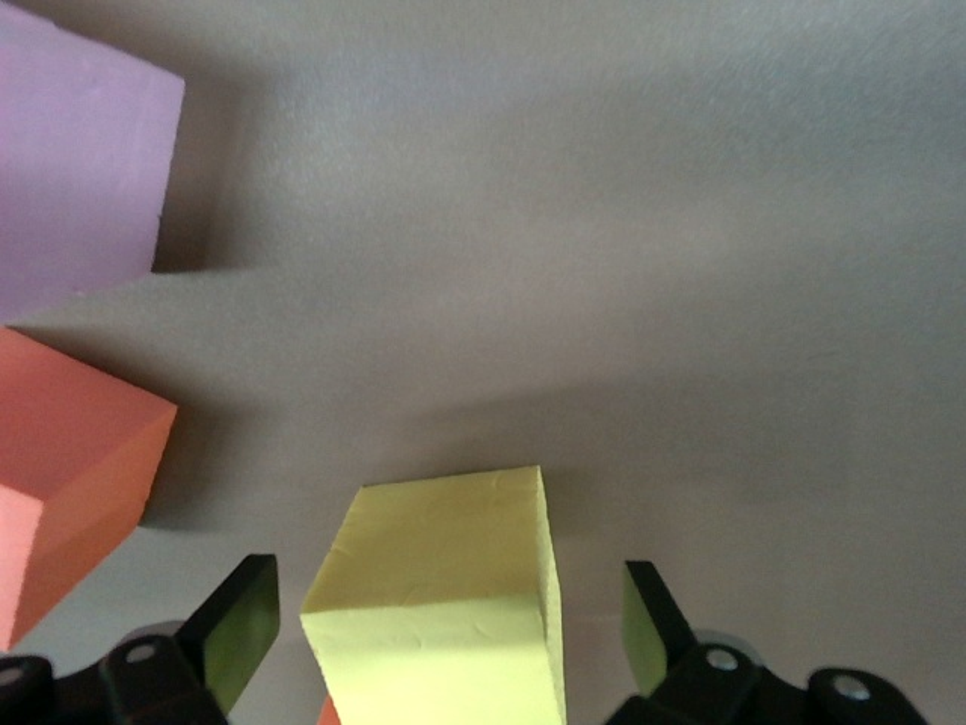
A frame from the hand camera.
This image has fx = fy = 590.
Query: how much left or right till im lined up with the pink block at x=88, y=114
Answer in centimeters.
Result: Left: 8.0 centimeters.
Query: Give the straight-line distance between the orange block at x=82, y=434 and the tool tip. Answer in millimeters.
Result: 118 millimeters.
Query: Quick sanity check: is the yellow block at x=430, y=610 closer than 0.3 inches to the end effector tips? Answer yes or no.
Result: No.
